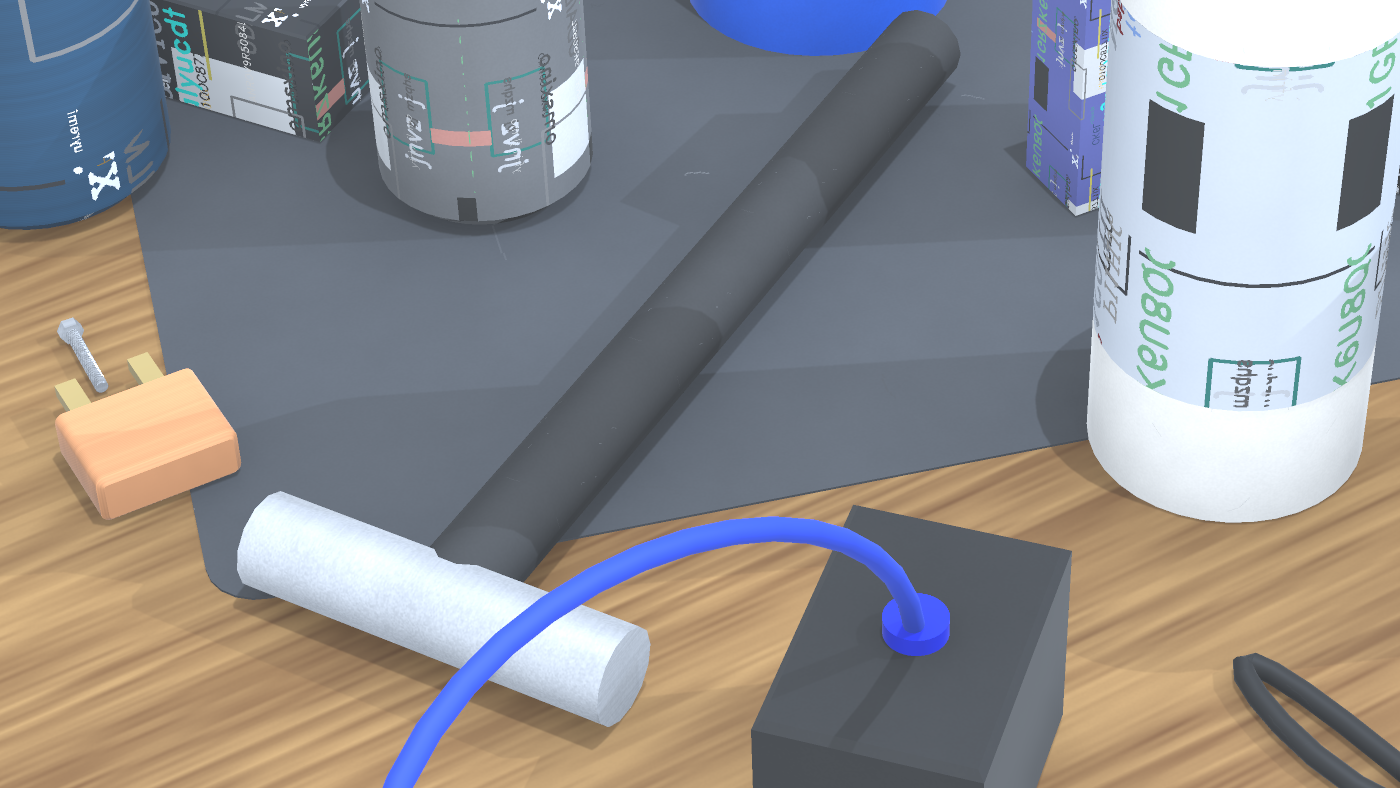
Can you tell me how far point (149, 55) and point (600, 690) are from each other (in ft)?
0.929

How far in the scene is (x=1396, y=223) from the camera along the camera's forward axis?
3.282 feet

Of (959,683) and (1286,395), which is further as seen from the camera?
(1286,395)

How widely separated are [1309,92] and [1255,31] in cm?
2.3

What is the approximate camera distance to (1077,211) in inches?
39.60

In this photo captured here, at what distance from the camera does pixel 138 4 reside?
39.24 inches

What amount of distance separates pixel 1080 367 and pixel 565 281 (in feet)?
0.507

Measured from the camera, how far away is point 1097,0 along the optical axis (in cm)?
95.8

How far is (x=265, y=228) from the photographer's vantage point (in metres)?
1.016

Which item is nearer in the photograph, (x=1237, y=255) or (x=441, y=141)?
(x=1237, y=255)

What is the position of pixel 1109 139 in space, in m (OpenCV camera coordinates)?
(0.105, -0.065, 0.861)

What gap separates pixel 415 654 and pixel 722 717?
0.084 meters

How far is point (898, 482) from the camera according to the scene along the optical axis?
3.027 feet

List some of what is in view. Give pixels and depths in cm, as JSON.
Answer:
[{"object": "charger", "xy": [145, 439], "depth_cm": 92.1}, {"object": "bolt", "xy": [81, 350], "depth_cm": 96.8}]

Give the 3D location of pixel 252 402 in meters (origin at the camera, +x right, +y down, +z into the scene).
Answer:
(-0.127, 0.002, 0.955)

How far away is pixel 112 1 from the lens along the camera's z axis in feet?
3.219

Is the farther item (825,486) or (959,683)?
(825,486)

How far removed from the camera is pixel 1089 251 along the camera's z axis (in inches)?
39.17
